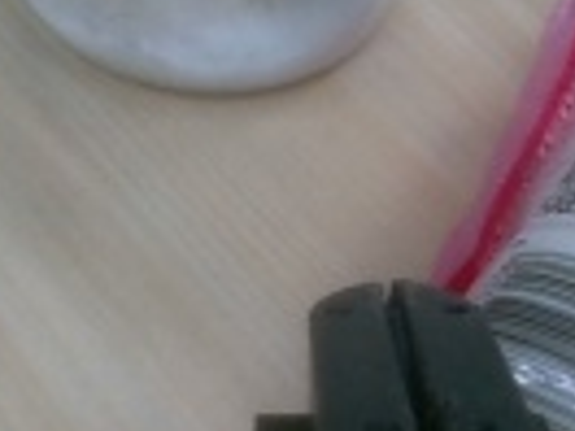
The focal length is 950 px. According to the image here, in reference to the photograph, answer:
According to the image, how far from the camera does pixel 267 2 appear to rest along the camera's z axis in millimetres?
168

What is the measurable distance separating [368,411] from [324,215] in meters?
0.091

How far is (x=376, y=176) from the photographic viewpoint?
17.7cm

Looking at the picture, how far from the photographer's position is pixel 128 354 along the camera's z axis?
14.8 centimetres

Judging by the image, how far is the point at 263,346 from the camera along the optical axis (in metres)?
0.153

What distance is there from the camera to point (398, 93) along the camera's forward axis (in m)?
0.190

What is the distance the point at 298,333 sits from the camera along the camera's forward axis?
0.508ft

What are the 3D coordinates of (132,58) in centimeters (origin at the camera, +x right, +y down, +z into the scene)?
(-2.8, -2.8, 17.6)

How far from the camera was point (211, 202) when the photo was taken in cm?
16.8

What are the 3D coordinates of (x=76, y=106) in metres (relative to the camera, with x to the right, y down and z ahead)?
(-0.039, -0.020, 0.176)

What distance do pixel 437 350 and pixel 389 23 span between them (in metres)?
0.125

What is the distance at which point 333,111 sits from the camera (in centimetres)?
18.5

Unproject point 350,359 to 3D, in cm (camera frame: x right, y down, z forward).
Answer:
(0.6, 1.4, 8.9)

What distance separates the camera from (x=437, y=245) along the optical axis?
17.0cm
